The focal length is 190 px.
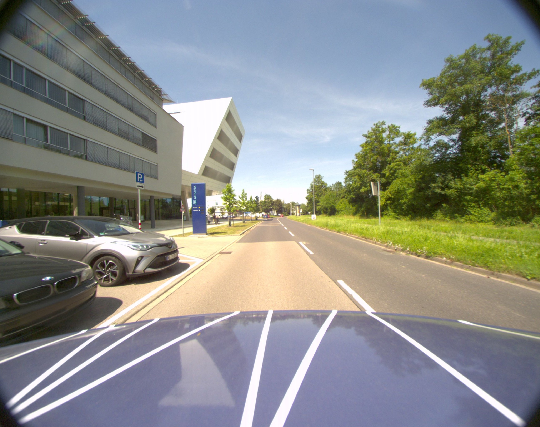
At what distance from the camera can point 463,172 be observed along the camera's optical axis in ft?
63.6

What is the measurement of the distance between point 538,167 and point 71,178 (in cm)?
3439

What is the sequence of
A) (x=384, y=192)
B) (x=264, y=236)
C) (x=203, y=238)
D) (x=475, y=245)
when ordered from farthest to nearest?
(x=384, y=192), (x=264, y=236), (x=203, y=238), (x=475, y=245)

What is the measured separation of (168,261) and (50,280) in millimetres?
2256

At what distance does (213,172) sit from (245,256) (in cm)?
3805

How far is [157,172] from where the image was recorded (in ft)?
80.0

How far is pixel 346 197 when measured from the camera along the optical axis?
189 feet

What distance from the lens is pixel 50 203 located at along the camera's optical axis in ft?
102

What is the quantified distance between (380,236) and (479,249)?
156 inches

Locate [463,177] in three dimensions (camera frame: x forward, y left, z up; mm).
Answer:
(18708, -18974, 3706)

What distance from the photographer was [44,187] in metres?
15.5

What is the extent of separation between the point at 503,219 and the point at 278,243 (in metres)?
18.5

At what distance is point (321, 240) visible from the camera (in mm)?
11293

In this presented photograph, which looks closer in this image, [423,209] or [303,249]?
[303,249]

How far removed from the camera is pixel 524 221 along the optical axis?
529 inches

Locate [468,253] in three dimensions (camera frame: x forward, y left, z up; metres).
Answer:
(5.59, -5.82, -1.12)

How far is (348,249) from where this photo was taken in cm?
872

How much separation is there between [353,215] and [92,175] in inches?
1623

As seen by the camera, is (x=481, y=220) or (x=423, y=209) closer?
(x=481, y=220)

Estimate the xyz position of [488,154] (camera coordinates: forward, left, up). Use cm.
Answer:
(1834, -2102, 593)

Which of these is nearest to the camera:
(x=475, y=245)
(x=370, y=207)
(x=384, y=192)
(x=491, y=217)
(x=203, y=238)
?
(x=475, y=245)

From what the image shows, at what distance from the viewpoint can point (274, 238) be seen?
41.2ft

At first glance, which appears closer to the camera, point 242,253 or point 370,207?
point 242,253
